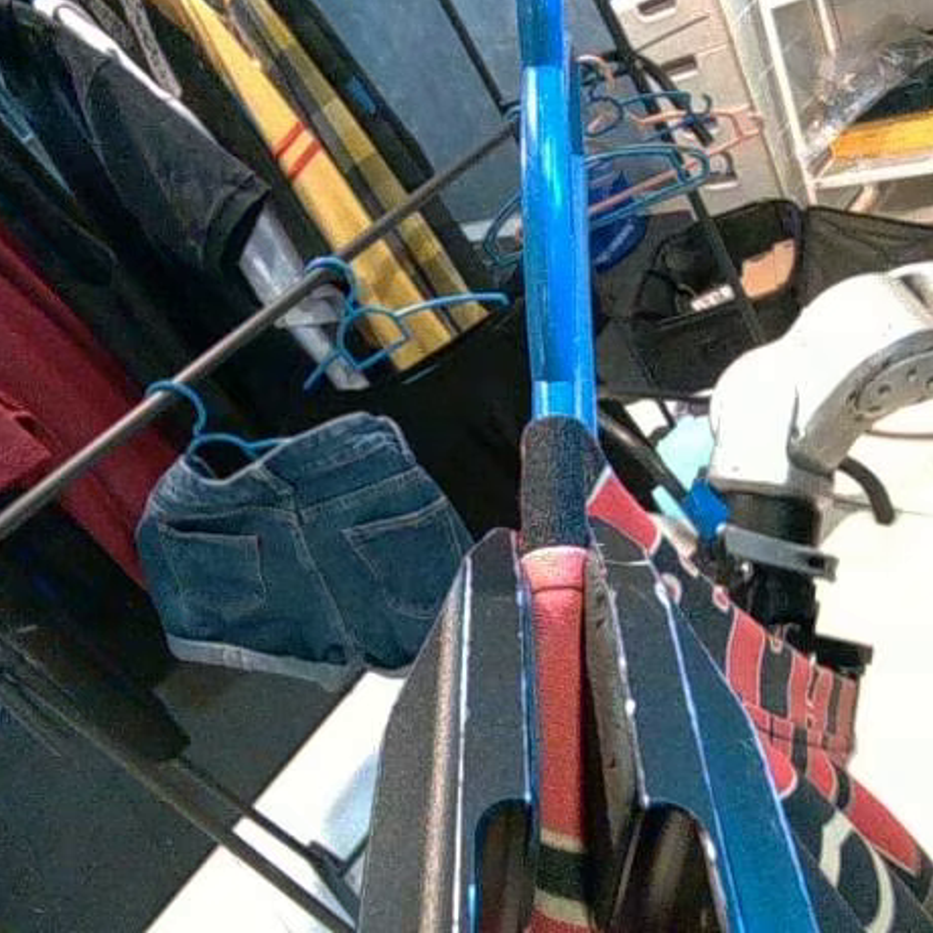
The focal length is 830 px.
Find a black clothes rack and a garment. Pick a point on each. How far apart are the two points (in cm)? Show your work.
Black clothes rack: pixel (57, 690), depth: about 71.7 cm
Garment: pixel (309, 562), depth: about 85.4 cm
Difference in the image plane: about 21.2 cm
Depth difference = 85.4 - 71.7 = 13.7 cm
Straight-line distance = sqrt(difference in the image plane^2 + depth difference^2) = sqrt(21.2^2 + 13.7^2) = 25.2 cm
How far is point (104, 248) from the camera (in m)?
0.858
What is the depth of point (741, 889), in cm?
6.2
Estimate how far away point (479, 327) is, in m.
0.903
